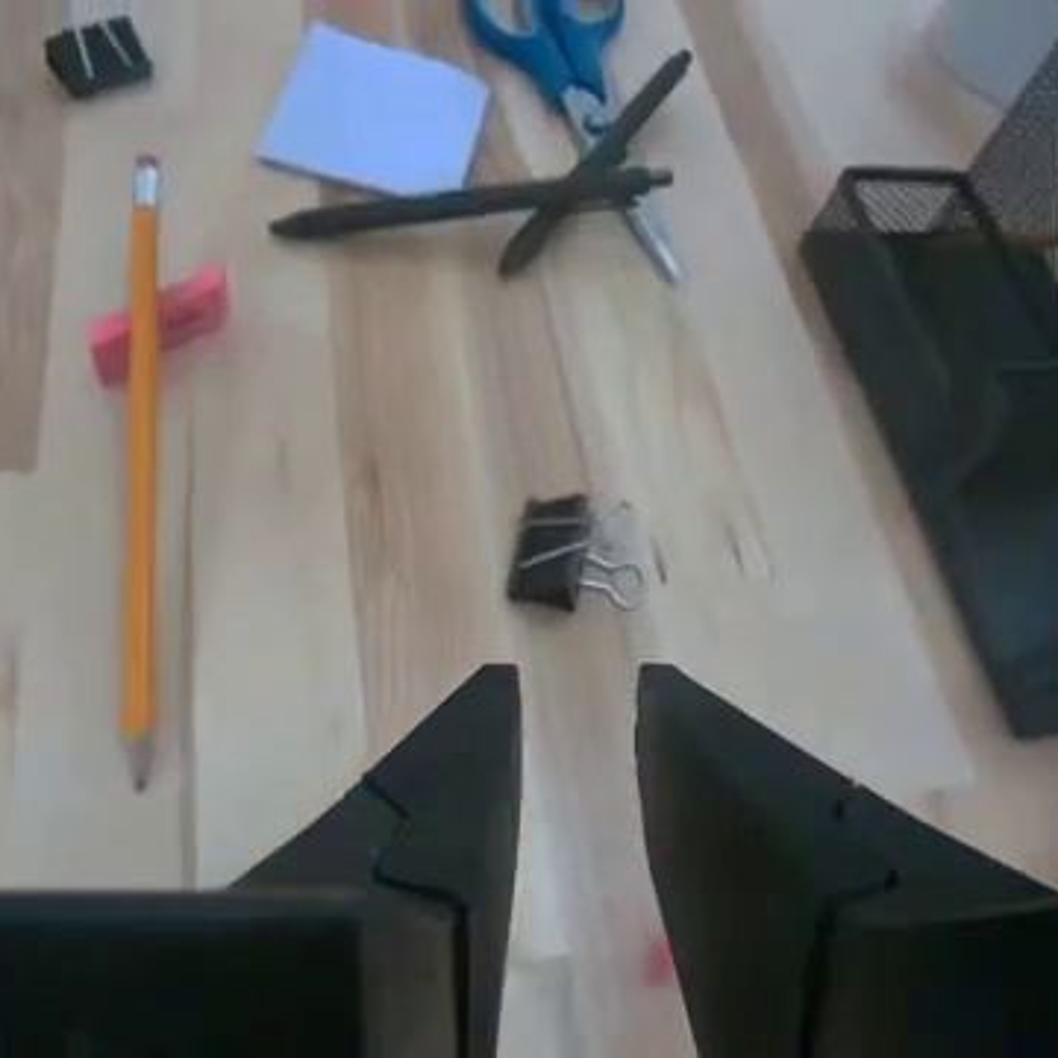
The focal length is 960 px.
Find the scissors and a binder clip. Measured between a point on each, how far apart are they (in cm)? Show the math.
Scissors: at (553, 54), depth ~ 39.7 cm
Binder clip: at (565, 559), depth ~ 27.6 cm
Gap in the image plane ~ 20.8 cm
Depth gap = 39.7 - 27.6 = 12.1 cm
Total distance = sqrt(gap in the image plane**2 + depth gap**2) = sqrt(20.8**2 + 12.1**2) = 24.1 cm
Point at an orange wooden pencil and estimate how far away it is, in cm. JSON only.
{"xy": [142, 401], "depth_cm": 26.5}
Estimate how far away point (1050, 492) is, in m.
0.334
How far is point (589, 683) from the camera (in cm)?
27.0
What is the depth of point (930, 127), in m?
0.432
